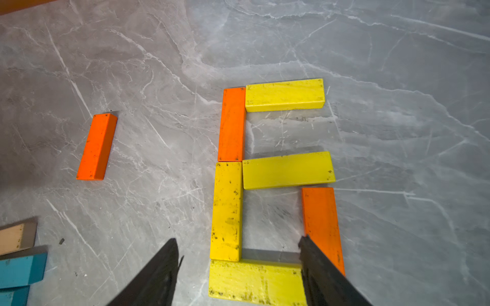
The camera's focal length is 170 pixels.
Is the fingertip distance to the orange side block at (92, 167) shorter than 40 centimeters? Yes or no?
yes
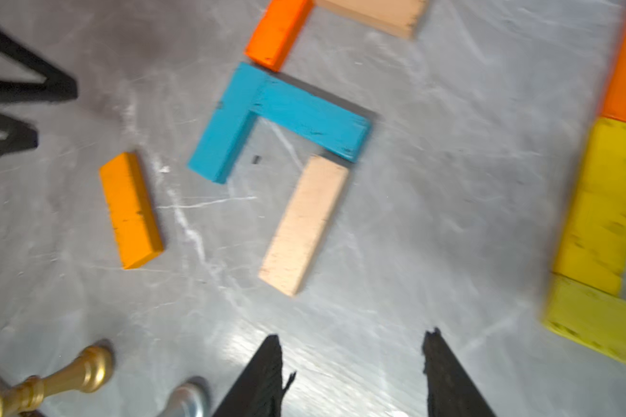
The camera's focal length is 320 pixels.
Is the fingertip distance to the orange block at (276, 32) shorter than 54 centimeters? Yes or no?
yes
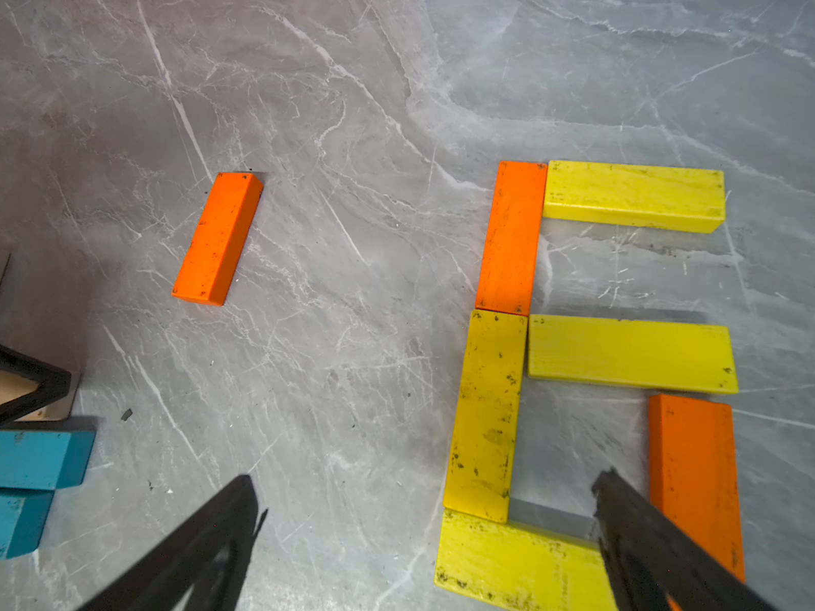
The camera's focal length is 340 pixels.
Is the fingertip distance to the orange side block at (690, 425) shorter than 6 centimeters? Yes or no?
no
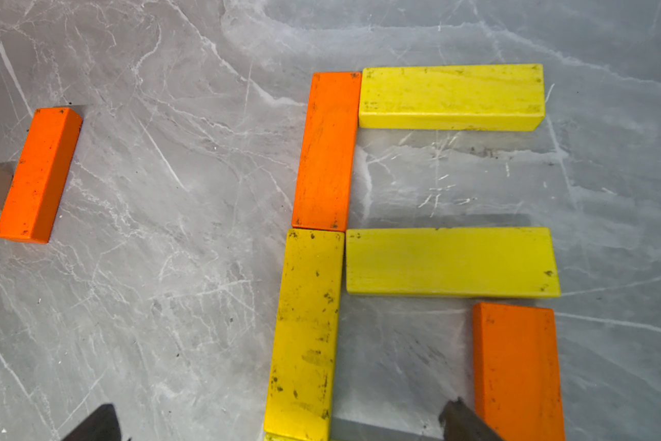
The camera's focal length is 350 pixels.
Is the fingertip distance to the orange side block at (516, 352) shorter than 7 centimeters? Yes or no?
no
